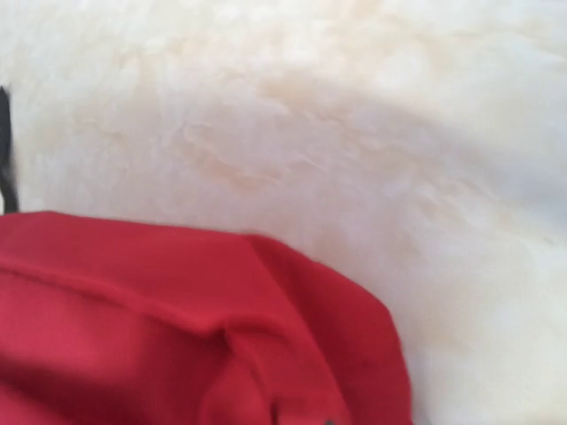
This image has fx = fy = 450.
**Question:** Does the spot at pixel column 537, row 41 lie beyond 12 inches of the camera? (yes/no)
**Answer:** No

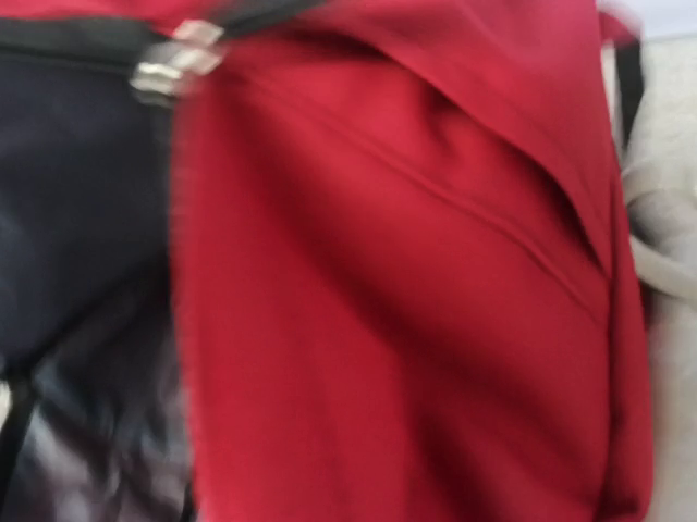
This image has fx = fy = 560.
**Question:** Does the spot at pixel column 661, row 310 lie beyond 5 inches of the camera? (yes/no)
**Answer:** Yes

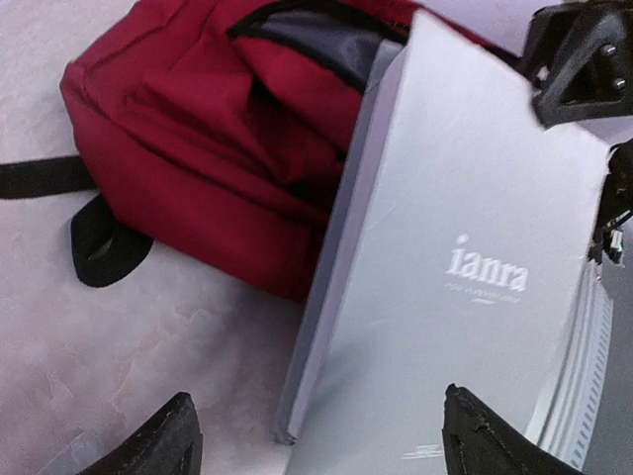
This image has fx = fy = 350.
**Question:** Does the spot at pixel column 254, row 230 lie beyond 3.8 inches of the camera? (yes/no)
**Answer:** Yes

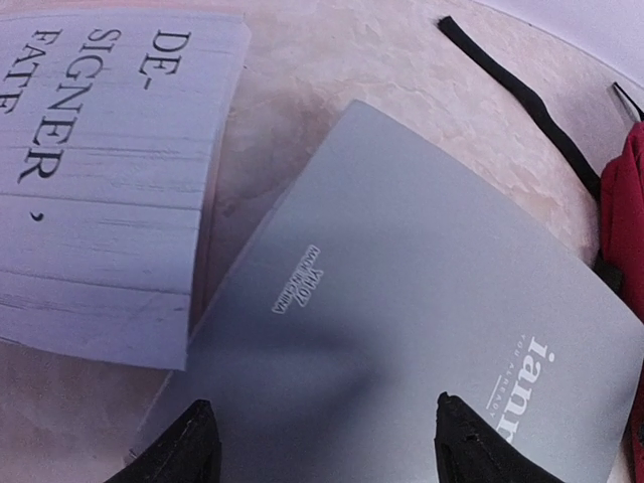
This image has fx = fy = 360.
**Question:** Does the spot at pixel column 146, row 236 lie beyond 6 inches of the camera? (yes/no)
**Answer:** No

